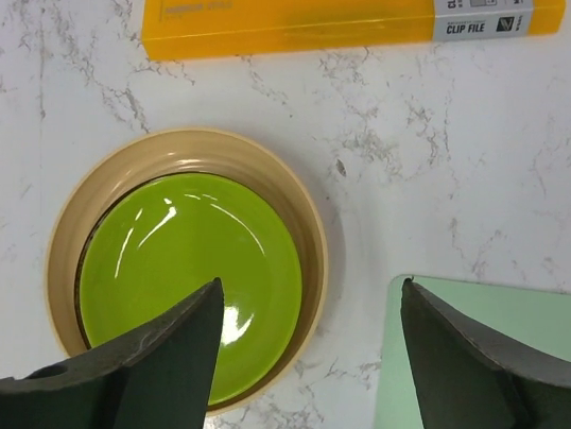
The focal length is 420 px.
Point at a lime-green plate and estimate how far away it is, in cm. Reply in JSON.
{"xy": [185, 230], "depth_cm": 28.7}
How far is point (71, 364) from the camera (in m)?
0.080
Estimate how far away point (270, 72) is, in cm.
32.6
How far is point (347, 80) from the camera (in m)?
0.320
